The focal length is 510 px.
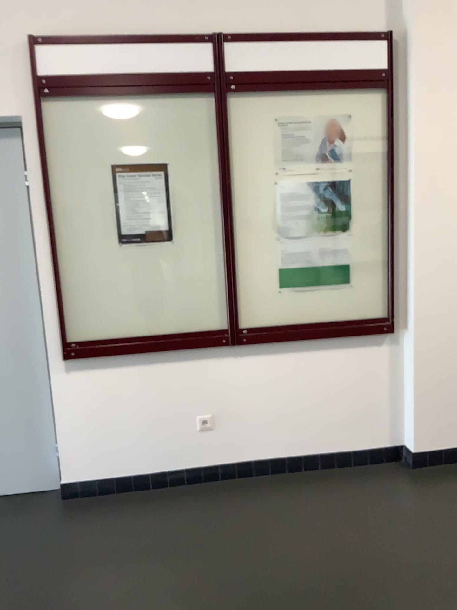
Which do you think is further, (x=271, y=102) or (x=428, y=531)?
(x=271, y=102)

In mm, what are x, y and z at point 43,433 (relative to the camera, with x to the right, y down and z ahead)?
(-1052, 735, 2891)

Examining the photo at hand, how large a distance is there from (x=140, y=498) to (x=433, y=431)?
1.71m

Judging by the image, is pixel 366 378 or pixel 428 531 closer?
pixel 428 531

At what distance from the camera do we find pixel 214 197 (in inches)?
107

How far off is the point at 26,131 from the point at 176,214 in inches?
32.9

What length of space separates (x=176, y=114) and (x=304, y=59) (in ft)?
2.37

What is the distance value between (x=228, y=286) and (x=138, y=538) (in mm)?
1330

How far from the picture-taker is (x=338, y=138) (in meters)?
2.73

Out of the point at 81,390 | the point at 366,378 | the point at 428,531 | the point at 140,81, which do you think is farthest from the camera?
the point at 366,378

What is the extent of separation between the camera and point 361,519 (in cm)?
249

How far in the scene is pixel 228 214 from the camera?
272 cm

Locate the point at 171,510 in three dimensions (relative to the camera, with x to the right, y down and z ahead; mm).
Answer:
(-301, 1072, 2660)

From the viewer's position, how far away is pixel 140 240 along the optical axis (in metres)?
2.69

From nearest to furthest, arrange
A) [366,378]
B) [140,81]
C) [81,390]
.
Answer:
[140,81] < [81,390] < [366,378]

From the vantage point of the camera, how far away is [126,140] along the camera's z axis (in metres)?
2.60

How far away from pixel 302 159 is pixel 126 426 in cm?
174

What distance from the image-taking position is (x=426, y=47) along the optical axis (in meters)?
2.66

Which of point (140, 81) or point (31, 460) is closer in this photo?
point (140, 81)

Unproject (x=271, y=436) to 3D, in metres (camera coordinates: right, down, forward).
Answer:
(0.24, 0.77, 2.96)

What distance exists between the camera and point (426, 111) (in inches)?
106

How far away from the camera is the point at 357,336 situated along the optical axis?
292 cm

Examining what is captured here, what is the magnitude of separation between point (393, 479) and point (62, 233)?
2225 mm
